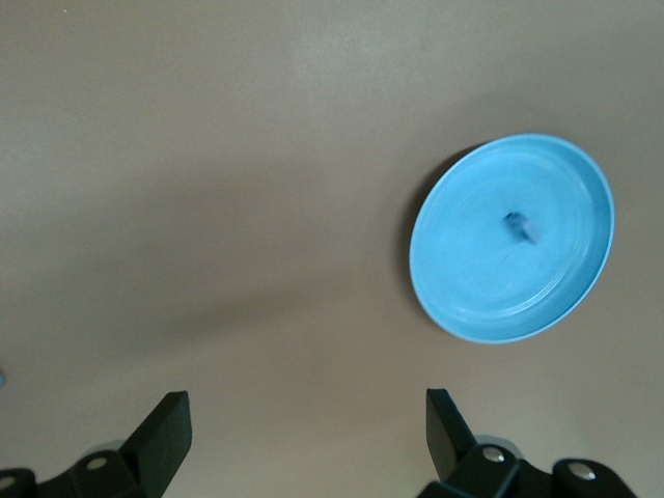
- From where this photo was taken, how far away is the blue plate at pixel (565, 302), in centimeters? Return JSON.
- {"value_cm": 39.3}
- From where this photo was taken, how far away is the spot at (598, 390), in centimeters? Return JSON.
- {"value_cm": 46.0}
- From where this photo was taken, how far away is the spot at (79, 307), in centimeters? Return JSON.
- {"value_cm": 34.9}
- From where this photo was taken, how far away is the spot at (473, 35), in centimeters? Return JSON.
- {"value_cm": 32.7}
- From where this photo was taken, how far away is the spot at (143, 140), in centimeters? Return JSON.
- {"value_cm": 31.6}
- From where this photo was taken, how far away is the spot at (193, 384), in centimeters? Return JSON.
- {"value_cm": 38.6}
